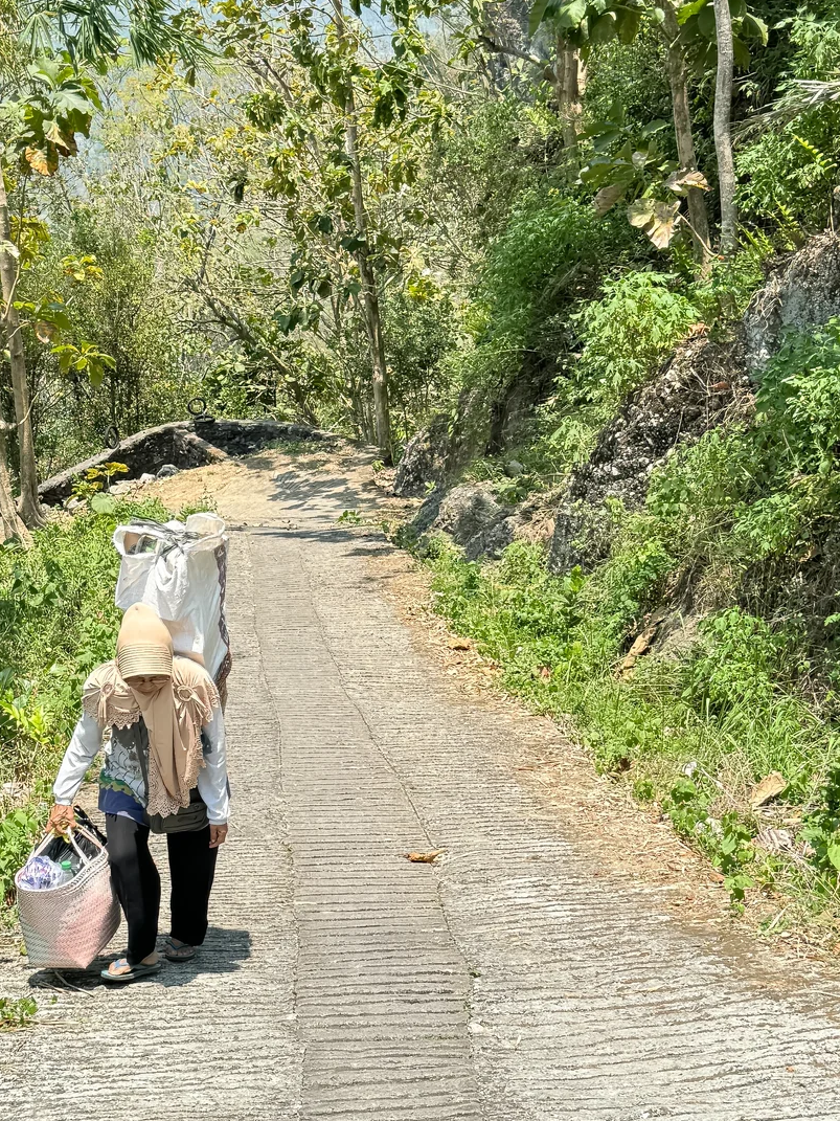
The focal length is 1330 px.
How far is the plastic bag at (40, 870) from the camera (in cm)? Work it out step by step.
Edge pixels: (15, 876), (66, 876)
Physical span ~ 19.9 cm
Span in the image = 66 - 15 = 51 px
Distance from the camera = focal length * physical span / span in the image = 1330 * 19.9 / 51 = 519.0 cm
